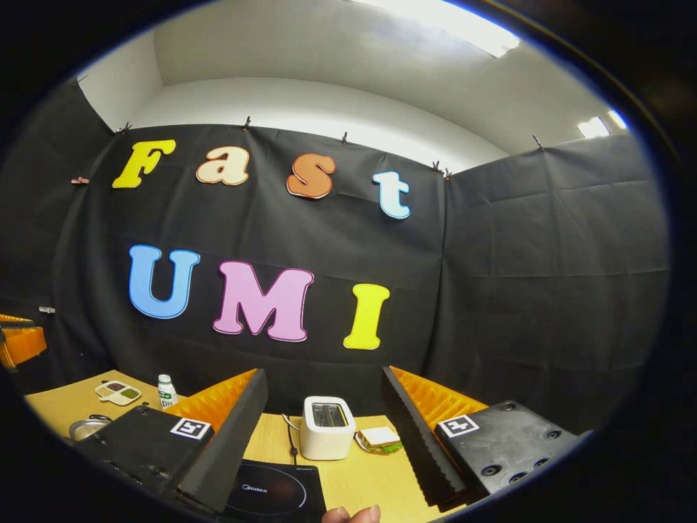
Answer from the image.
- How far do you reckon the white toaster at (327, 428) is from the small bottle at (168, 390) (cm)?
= 46.7
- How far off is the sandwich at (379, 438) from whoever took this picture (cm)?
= 47.7
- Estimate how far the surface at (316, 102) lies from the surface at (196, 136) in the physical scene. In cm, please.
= 95.9
